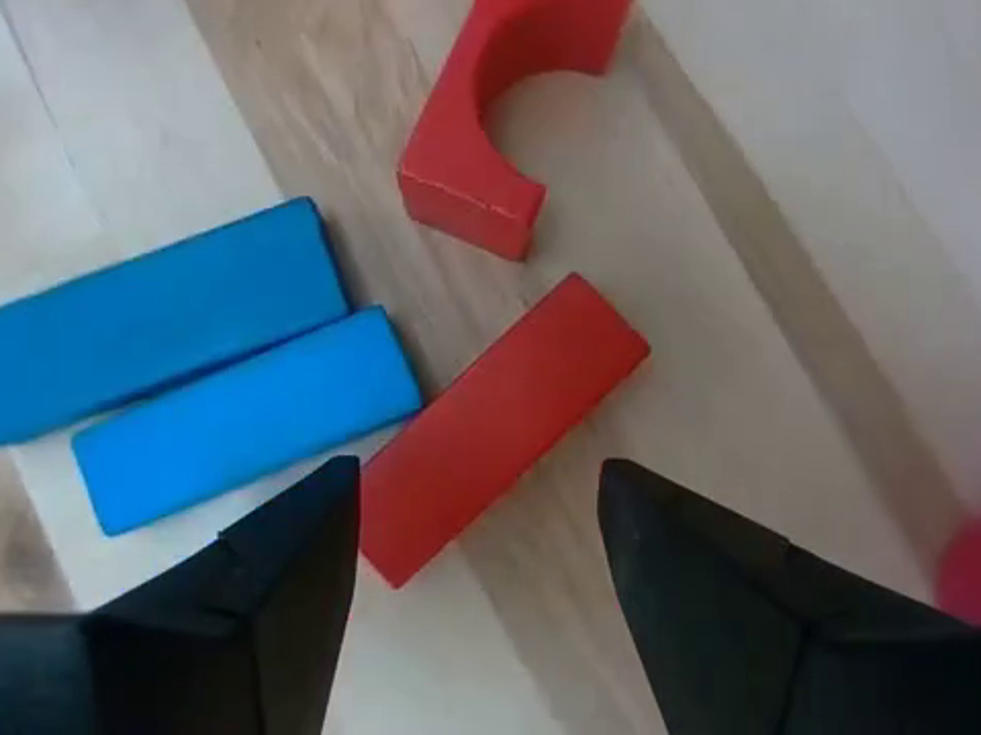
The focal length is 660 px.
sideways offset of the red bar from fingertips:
0.6 cm to the right.
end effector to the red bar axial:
3.2 cm.
